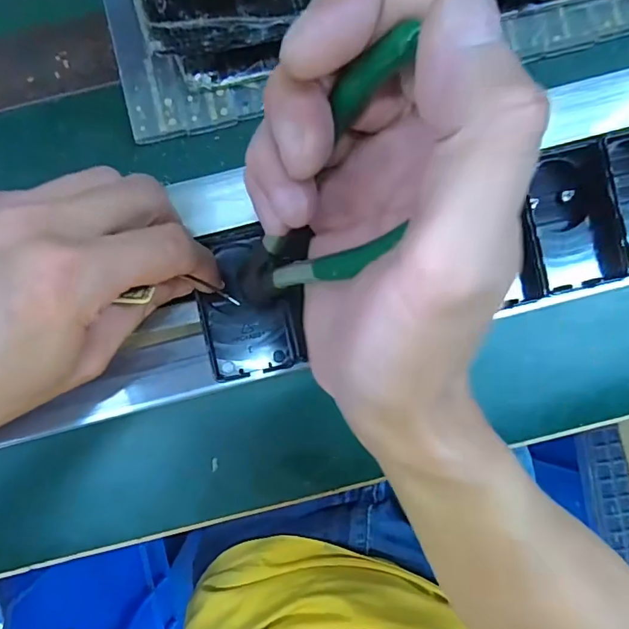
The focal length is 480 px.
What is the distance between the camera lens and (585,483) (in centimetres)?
69.6

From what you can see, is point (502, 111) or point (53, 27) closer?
point (502, 111)

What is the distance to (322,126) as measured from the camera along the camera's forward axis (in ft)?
0.473

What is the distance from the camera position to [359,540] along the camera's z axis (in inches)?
16.00

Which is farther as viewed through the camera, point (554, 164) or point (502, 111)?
point (554, 164)

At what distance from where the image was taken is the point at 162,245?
0.607ft

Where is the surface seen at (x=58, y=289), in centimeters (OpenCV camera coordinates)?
(-8.5, -0.8, 15.7)

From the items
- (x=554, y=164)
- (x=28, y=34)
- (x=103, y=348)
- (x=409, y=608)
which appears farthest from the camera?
(x=409, y=608)

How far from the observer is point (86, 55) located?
0.327m

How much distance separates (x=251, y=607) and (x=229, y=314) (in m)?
0.275

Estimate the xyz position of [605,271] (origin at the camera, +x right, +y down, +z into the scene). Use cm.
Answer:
(14.9, -2.1, 26.2)

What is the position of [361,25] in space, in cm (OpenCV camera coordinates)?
(1.1, -7.1, 12.7)

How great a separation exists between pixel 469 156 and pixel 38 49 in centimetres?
33.0

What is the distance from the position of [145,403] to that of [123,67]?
217 mm

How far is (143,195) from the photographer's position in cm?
20.1

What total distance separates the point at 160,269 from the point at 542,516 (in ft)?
0.671

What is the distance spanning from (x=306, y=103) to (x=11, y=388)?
0.137 meters

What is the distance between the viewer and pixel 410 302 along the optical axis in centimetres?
12.1

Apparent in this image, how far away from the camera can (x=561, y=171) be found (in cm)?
27.2

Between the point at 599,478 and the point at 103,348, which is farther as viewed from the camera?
the point at 599,478

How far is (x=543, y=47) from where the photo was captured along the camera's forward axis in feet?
1.078

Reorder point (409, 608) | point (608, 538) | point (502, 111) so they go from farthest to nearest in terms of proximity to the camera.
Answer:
point (608, 538)
point (409, 608)
point (502, 111)

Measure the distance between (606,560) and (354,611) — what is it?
19.5 cm
